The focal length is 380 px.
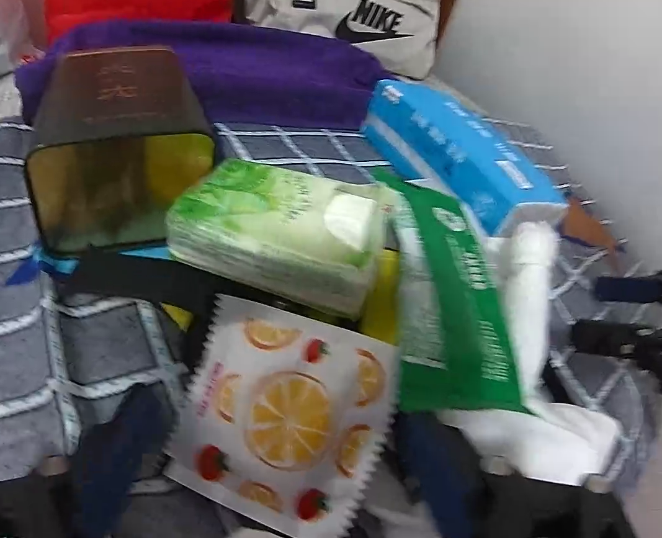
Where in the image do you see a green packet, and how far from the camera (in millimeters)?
(461, 318), 129 millimeters

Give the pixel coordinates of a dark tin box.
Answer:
(114, 150)

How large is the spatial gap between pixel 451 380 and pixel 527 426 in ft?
0.12

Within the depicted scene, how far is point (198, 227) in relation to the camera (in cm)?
12.1

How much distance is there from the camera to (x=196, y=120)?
0.459ft

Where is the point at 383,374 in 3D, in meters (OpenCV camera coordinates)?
(0.015, 0.029, 0.104)

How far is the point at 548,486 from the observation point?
6.7 cm

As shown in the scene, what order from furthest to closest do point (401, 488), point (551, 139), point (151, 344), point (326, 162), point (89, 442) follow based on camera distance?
1. point (551, 139)
2. point (326, 162)
3. point (151, 344)
4. point (401, 488)
5. point (89, 442)

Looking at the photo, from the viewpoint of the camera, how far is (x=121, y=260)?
12.7 cm

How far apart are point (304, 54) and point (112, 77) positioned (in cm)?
34.0

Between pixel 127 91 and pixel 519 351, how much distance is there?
19.9 cm

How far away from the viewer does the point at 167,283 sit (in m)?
0.12

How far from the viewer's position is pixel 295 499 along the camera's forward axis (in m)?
0.09

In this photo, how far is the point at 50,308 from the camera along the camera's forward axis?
11.9 centimetres

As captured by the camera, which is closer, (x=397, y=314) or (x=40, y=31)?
(x=397, y=314)

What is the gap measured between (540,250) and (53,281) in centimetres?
21.1

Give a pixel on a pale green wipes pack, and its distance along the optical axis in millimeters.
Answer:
[281, 237], 122 millimeters

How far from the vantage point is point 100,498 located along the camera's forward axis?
0.190 ft

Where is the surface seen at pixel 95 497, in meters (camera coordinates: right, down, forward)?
(-0.047, 0.047, 0.056)

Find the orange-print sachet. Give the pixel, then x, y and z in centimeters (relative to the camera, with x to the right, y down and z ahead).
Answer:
[288, 417], at (-1.1, 4.1, 10.1)

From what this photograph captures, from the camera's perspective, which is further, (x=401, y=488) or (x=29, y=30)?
(x=29, y=30)
